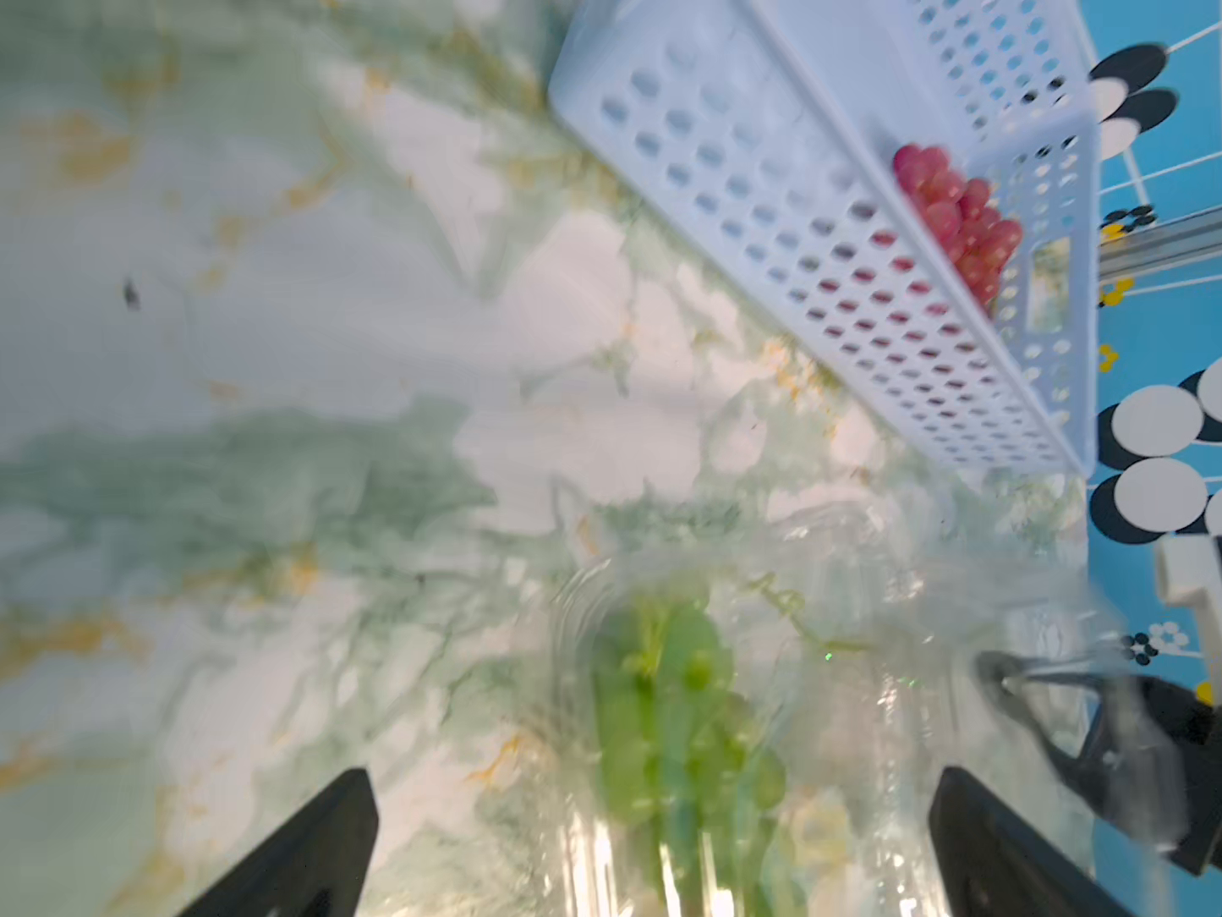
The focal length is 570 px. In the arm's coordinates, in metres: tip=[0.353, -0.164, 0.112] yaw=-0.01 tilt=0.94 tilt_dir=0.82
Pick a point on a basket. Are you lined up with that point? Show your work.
Basket: pixel (747, 107)
Spot straight below the gripper: (430, 712)
Offset right in the image ~ 0.051 m
Offset up in the image ~ 0.158 m
Image right, in the arm's axes = (cos(yaw), sin(yaw)) = (cos(-0.01), sin(-0.01)) = (1.000, -0.010)
Image up, in the arm's axes = (-sin(yaw), cos(yaw)) = (0.010, 1.000)
Move = offset right * image right + offset up * image up = 0.051 * (1.000, -0.010) + 0.158 * (0.010, 1.000) = (0.053, 0.157) m
New position = tip + move = (0.353, -0.164) + (0.053, 0.157) = (0.406, -0.007) m
Distance to move = sqrt(0.053**2 + 0.157**2) = 0.166 m
Lined up (within 0.02 m)? 0.166 >= 0.02, so no
